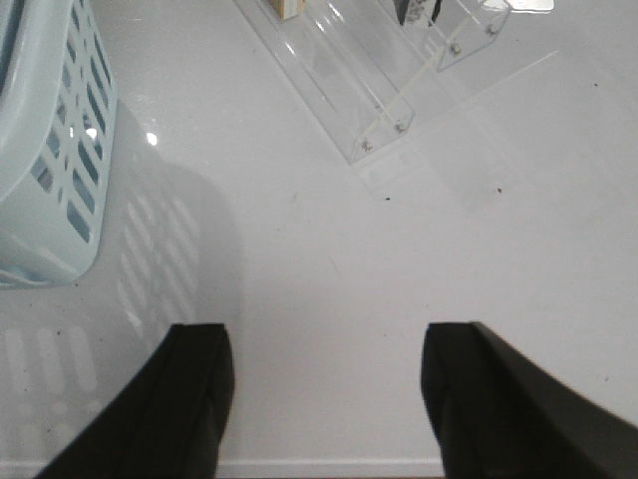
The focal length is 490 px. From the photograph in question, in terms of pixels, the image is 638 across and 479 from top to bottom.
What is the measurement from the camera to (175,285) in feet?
1.103

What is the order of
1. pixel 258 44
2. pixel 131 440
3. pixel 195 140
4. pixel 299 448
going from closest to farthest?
pixel 131 440, pixel 299 448, pixel 195 140, pixel 258 44

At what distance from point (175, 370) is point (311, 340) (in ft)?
0.795

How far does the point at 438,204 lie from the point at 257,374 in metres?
0.181

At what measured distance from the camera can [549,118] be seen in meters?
0.410

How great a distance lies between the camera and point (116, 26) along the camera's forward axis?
15.93 inches

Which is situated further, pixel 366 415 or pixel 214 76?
pixel 214 76

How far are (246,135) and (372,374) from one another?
19.9cm

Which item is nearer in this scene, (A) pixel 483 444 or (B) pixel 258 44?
(A) pixel 483 444

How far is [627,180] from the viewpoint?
395 mm

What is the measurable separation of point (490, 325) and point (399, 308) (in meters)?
0.065

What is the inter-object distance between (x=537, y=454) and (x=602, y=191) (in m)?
0.372

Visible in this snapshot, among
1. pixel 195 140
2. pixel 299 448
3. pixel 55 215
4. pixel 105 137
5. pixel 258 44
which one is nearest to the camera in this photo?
pixel 55 215

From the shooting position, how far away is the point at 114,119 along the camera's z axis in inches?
14.02

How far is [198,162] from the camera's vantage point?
369mm

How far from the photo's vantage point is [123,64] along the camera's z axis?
0.392m

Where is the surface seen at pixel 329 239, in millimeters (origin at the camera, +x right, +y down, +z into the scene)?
(10, 8, 357)

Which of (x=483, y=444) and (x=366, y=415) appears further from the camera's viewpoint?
(x=366, y=415)

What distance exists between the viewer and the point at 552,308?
0.352 meters

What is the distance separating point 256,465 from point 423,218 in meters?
0.203

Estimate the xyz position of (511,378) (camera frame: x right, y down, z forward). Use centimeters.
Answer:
(3.5, 2.7, 8.8)

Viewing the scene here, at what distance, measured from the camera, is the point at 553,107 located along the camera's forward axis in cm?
41.4

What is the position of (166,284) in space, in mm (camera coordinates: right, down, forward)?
(-102, 39, 336)
